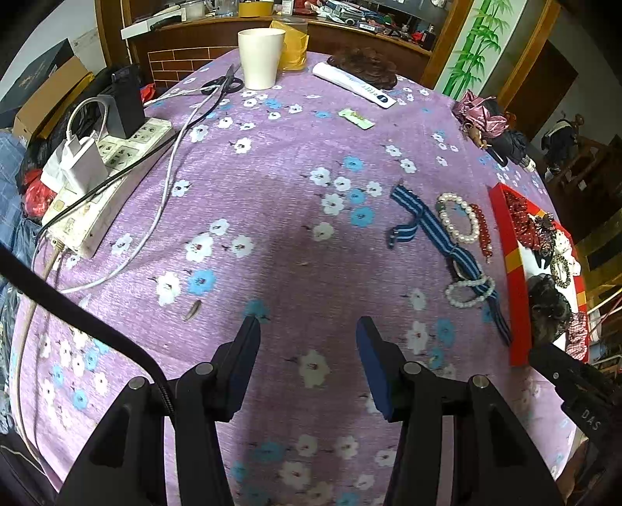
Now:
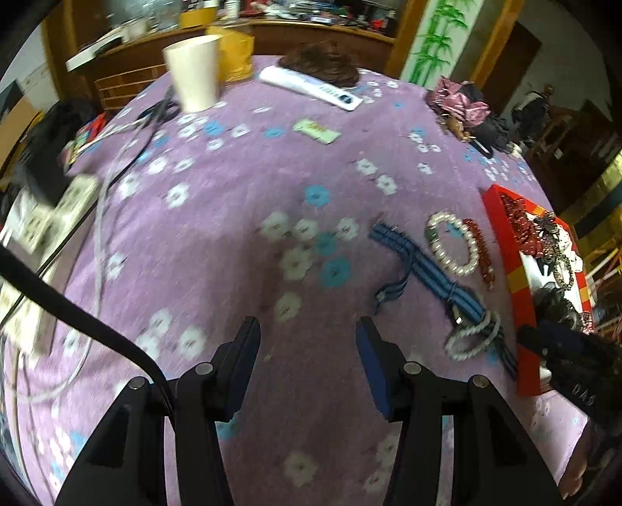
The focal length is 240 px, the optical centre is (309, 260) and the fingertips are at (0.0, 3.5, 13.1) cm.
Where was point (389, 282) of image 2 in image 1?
[402, 224]
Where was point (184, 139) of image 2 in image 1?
[247, 108]
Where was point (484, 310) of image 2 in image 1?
[481, 272]
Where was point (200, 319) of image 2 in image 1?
[252, 229]
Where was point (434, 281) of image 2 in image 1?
[439, 237]
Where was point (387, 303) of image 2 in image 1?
[399, 244]
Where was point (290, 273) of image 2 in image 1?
[328, 209]
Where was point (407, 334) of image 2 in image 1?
[414, 274]
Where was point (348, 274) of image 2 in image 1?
[371, 219]
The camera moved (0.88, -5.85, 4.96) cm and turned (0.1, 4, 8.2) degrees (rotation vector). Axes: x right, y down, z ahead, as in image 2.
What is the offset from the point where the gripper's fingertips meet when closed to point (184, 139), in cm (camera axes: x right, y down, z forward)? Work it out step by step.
Match in image 1: (247, 108)
Lens distortion: too large to triangulate
Depth ≈ 22.7 cm
Right of the camera ≈ -14.7 cm
Down from the camera ≈ -14.2 cm
From the fingertips = (right, down, depth) - fingertips = (-14.7, -14.2, 22.7) - (0.0, 3.5, 13.1) = (-14.7, -17.7, 9.6) cm
Is that point where the fingertips would close? no
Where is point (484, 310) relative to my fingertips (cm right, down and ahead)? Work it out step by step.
Match in image 1: (481, 272)
Lens distortion: too large to triangulate
Depth ≈ 17.6 cm
Right of the camera ≈ 16.4 cm
Down from the camera ≈ 4.6 cm
From the fingertips = (right, down, depth) - fingertips = (16.4, 4.6, 17.6) - (0.0, 3.5, 13.1) = (16.4, 1.1, 4.5) cm
Is that point where the fingertips would close? no
